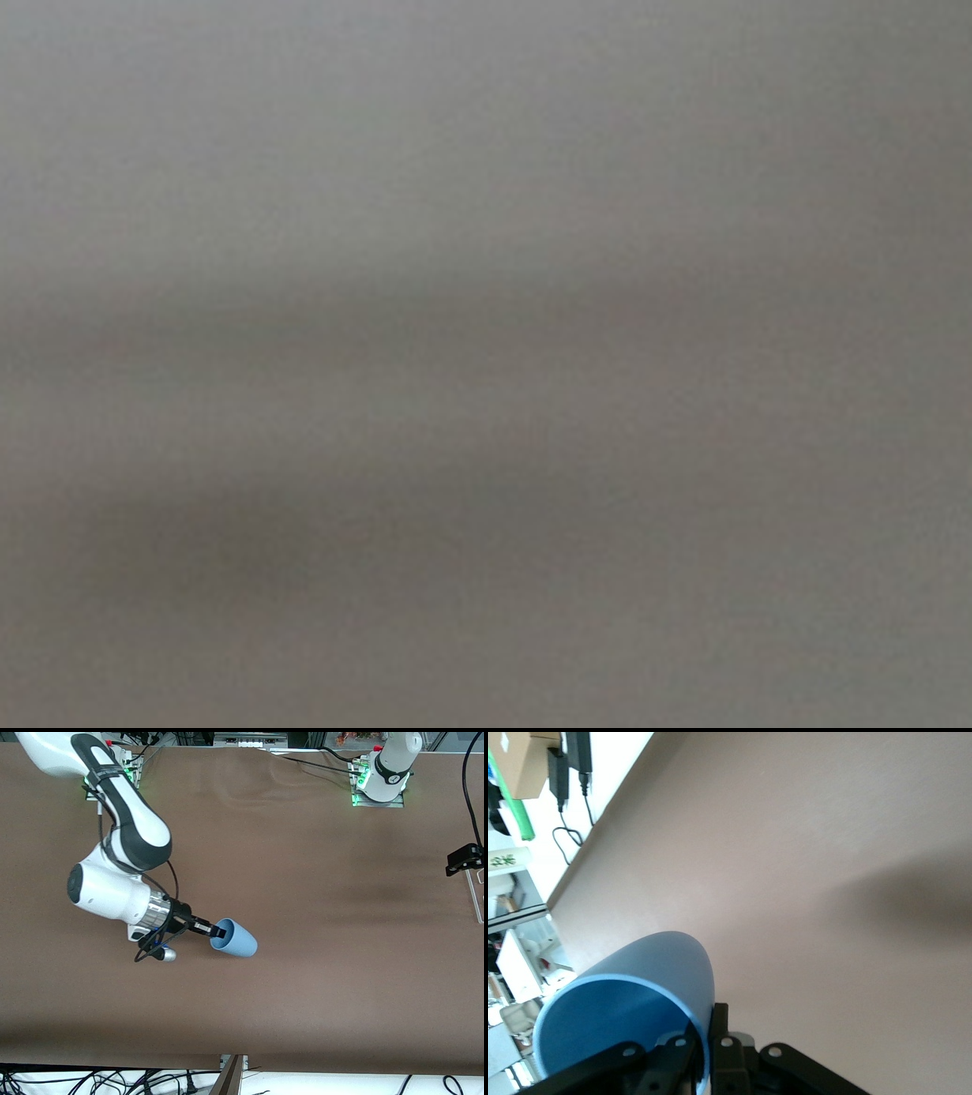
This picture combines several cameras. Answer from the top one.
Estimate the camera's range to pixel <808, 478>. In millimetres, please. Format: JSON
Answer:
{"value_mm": 616}
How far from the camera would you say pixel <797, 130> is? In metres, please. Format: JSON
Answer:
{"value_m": 0.580}
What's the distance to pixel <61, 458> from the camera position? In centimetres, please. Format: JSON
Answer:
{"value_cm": 57.3}
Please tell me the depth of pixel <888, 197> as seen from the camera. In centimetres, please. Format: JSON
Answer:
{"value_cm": 59.1}
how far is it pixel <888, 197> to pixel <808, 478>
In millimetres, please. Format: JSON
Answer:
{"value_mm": 118}
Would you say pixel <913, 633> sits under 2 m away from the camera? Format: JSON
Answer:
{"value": true}
